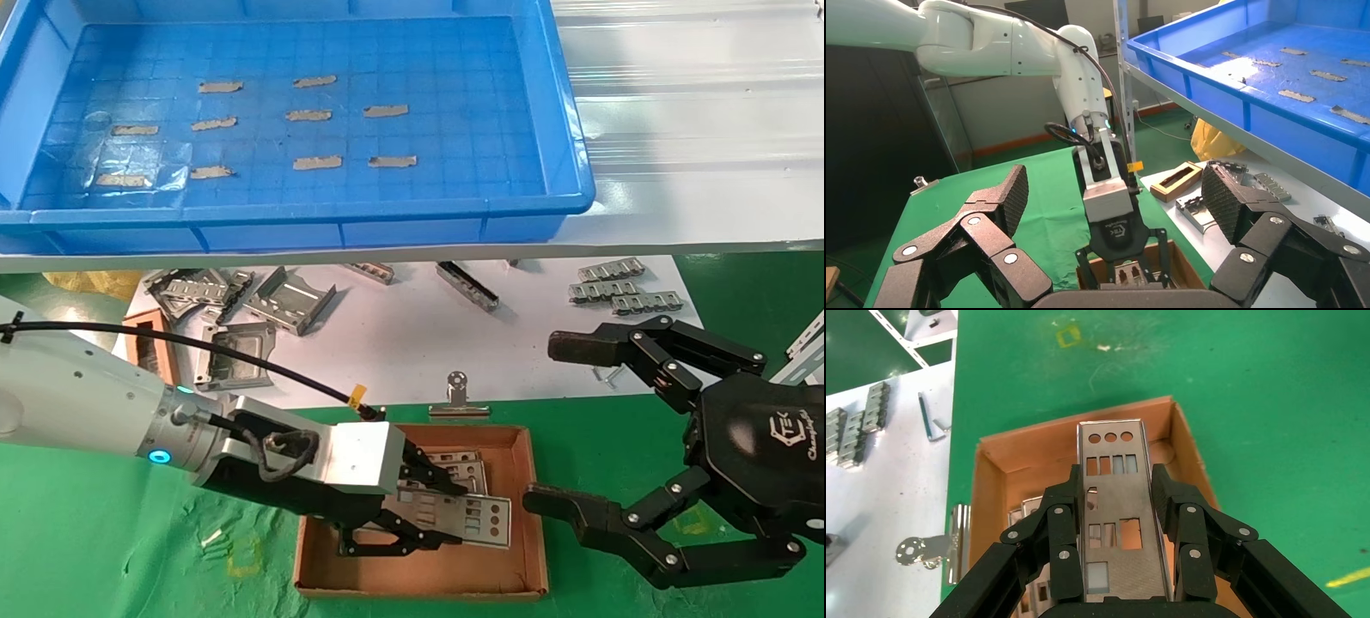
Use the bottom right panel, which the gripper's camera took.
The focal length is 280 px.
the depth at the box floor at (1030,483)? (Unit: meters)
About 0.276 m
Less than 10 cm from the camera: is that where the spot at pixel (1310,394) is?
No
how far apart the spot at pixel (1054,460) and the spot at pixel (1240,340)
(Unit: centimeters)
About 24.6 cm
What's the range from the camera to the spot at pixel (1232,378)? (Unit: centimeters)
About 29.1 cm
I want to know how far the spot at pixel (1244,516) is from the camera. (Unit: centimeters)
About 22.9 cm
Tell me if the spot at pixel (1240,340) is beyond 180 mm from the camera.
Yes
